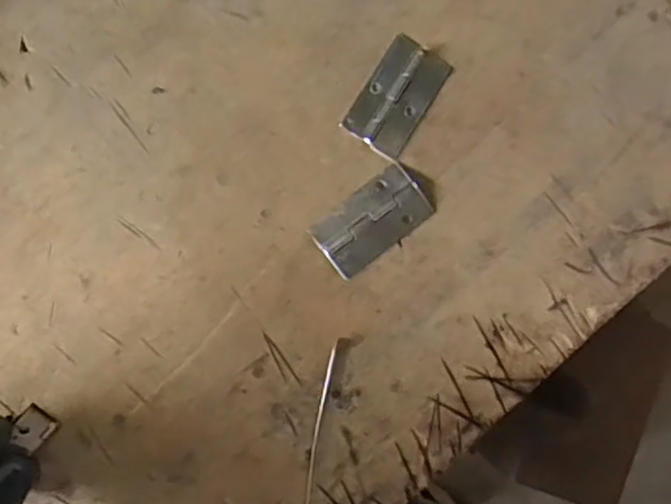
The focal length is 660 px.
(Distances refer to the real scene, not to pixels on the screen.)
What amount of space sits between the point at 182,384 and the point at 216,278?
50mm

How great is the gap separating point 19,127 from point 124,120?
0.048m

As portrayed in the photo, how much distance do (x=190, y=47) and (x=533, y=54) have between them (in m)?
0.159

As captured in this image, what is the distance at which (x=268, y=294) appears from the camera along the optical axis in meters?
0.302

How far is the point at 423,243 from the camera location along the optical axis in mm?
305

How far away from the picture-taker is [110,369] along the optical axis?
29.7 cm

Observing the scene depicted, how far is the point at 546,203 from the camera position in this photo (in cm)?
30.8

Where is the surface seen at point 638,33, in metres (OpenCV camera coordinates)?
(0.141, -0.102, 0.313)

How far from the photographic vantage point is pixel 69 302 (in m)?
0.298

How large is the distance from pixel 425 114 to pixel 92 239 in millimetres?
163

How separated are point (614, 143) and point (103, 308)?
0.805ft

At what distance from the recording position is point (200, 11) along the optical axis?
0.998 ft

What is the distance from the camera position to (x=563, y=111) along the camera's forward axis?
309mm

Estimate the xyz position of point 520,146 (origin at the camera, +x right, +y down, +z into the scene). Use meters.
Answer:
(0.085, -0.048, 0.306)

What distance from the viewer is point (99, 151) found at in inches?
11.78

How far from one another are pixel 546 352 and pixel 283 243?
0.130m

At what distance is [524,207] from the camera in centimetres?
30.8

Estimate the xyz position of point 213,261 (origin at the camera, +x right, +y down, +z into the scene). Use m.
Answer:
(-0.056, 0.004, 0.300)
